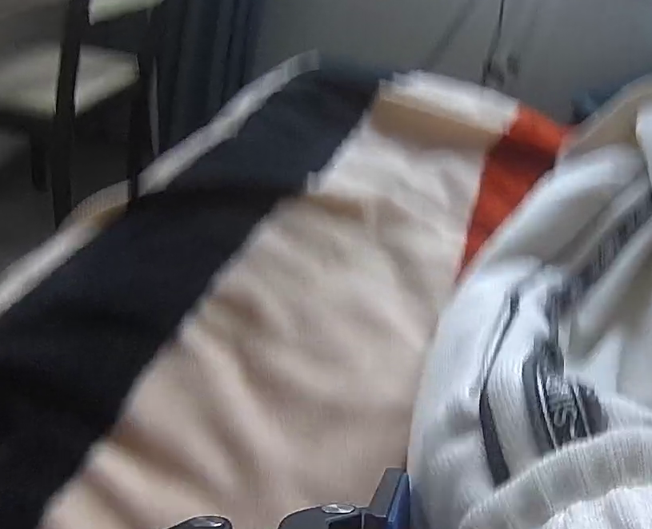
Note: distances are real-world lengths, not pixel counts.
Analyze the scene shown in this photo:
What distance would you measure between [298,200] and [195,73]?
1.508 metres

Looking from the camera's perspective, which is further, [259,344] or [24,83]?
[24,83]

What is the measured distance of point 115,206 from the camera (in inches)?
13.35

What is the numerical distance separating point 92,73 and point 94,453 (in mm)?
1283

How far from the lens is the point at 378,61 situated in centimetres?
167.9

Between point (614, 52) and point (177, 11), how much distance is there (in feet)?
4.134

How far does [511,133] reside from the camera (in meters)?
0.546

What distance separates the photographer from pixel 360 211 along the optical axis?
384 mm

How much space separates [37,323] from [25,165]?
5.623 ft

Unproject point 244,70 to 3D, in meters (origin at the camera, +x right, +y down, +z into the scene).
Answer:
(-0.263, -0.586, 1.740)

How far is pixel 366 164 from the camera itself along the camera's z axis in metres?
0.458

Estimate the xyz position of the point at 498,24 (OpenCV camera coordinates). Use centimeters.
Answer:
(43.0, -65.5, 146.2)

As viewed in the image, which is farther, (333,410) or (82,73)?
(82,73)

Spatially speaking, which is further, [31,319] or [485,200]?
[485,200]

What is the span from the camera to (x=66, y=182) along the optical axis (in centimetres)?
121.1

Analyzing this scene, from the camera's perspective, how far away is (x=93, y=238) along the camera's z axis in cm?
31.5

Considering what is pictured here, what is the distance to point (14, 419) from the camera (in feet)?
0.695

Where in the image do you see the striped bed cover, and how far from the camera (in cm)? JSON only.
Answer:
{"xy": [249, 328], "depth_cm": 28.2}
